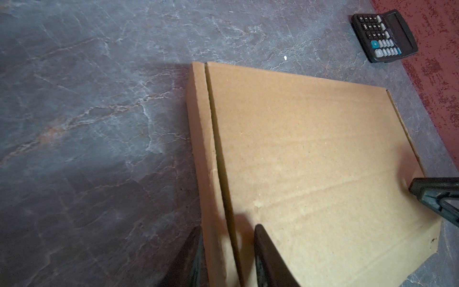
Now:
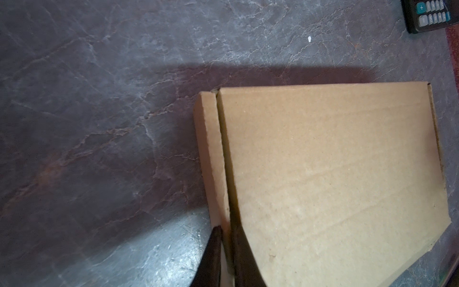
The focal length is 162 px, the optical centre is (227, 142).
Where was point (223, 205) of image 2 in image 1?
[209, 148]
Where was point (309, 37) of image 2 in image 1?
[285, 56]
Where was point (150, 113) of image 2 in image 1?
[149, 96]
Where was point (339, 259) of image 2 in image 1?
[327, 226]
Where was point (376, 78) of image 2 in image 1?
hidden
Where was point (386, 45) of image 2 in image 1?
[353, 69]
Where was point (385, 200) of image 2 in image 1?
[367, 178]
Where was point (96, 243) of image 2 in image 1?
[82, 205]
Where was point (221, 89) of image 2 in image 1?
[208, 62]
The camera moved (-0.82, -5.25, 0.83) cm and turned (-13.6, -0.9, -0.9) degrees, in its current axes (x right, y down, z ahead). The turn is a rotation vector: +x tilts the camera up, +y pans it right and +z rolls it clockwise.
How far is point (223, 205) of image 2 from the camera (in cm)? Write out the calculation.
Same point in image 1: (209, 148)
Lens distortion: small
With the camera's turn undone = (209, 148) rotated by (13.6, 0.9, 0.9) degrees = (211, 109)
Parallax in y = 109 - 205 = -96 px
Pixels from centre = 109 - 142 = -33 px
Depth = (focal length * move down - pixels from centre * move ahead) / parallax = (162 * (-5.25) - (-33) * 0.83) / (-96) = (-850.5 - (-27.39)) / (-96) = -823.11 / (-96) = 8.6 cm
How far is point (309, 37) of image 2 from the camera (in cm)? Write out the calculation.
Same point in image 1: (285, 56)
Lens distortion: small, but non-square pixels can throw off triangulation
Depth: about 20.0 cm
